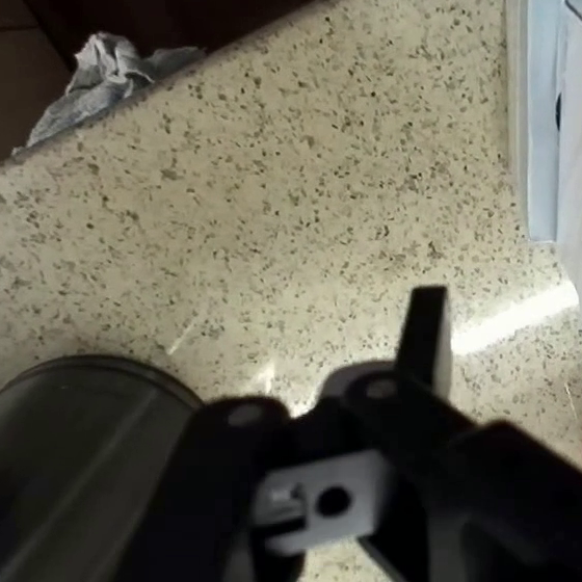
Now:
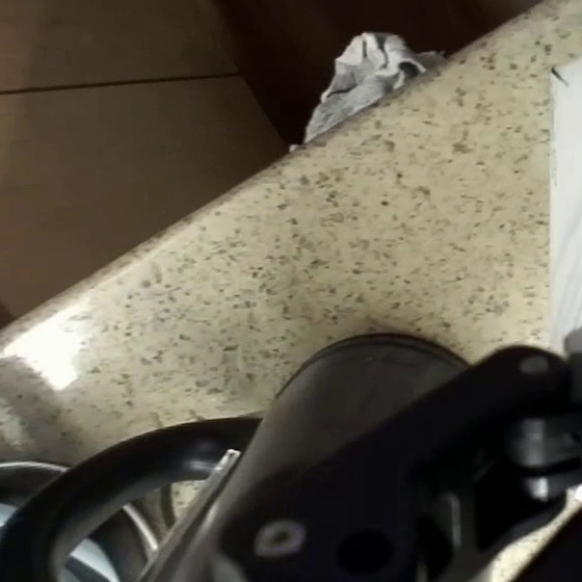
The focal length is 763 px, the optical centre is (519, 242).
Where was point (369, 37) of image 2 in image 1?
[99, 41]
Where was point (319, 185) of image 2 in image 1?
[18, 205]
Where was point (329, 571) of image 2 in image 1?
on the gripper
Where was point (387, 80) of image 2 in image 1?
[118, 87]
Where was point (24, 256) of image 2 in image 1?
out of view
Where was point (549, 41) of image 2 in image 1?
[257, 75]
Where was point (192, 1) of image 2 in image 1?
out of view
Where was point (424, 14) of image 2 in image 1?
out of view
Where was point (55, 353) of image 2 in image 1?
out of view
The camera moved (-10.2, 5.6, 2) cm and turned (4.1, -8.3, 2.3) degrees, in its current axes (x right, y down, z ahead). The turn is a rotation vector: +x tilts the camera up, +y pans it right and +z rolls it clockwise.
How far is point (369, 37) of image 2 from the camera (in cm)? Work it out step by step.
Match in image 1: (99, 41)
Lens distortion: small
Corrected for the turn = (99, 41) rotated by (-4.1, 8.3, -2.3) degrees = (232, 123)
Disparity in x = 232 - 369 = -137 px
Pixels from centre = 232 - 519 = -287 px
Depth = (focal length * move right - pixels from centre * move ahead) / disparity = (763 * (-10.2) - (-287) * 2) / (-137) = (-7782.6 - (-574)) / (-137) = -7208.6 / (-137) = 52.6 cm
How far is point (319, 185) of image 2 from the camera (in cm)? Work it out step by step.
Match in image 1: (18, 205)
Lens distortion: small
Corrected for the turn = (18, 205) rotated by (-4.1, 8.3, -2.3) degrees = (163, 277)
Disparity in x = 163 - 319 = -156 px
Pixels from centre = 163 - 519 = -356 px
Depth = (focal length * move right - pixels from centre * move ahead) / disparity = (763 * (-10.2) - (-356) * 2) / (-156) = (-7782.6 - (-712)) / (-156) = -7070.6 / (-156) = 45.3 cm
